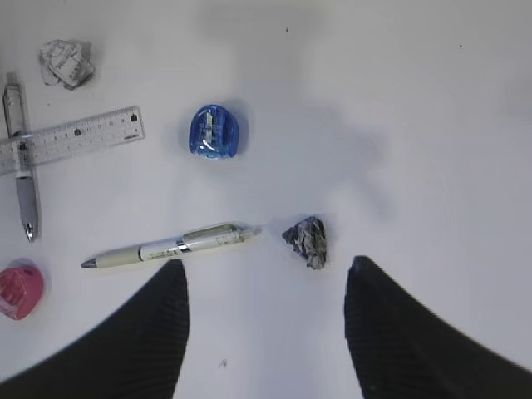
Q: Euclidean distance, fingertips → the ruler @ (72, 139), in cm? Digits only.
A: 28.6
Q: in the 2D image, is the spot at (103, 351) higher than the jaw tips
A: no
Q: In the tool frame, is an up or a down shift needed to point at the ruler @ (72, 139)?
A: down
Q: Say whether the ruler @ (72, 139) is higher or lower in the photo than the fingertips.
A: higher
